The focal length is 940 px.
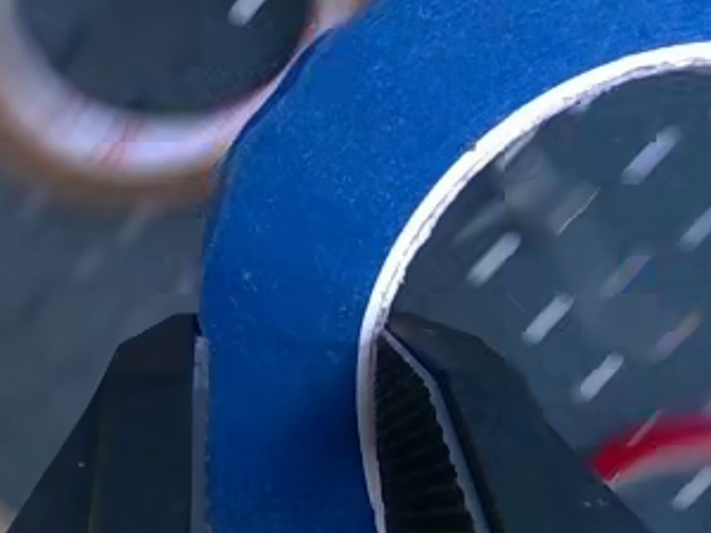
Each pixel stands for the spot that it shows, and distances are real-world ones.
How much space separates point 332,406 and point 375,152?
0.026 metres

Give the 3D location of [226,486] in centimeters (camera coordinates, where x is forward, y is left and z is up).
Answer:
(9.5, 1.3, -2.2)

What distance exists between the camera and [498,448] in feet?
0.240

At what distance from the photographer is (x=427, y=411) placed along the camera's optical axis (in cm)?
8.1

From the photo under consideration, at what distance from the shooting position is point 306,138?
94 millimetres

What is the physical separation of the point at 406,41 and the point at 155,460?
50mm

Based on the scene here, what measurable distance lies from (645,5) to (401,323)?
40 mm

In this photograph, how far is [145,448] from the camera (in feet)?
0.226

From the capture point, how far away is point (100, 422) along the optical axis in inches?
2.82

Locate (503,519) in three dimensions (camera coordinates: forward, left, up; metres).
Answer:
(0.068, -0.010, -0.018)

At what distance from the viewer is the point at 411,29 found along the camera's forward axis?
9.5 cm

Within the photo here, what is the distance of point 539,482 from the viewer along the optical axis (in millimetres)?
71

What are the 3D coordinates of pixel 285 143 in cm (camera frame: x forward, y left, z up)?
(9.3, 0.7, 1.2)

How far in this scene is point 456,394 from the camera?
0.263ft

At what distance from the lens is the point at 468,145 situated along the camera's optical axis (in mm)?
97
